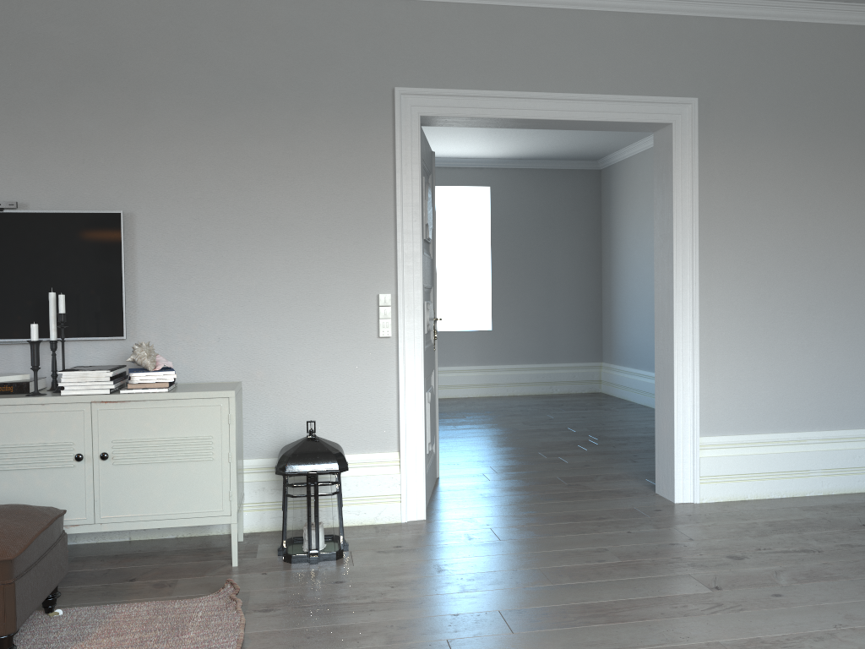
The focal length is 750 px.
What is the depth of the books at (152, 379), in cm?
329.6
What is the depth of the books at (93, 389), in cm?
325.9
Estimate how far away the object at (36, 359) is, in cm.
314.4
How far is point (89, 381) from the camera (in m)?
3.25
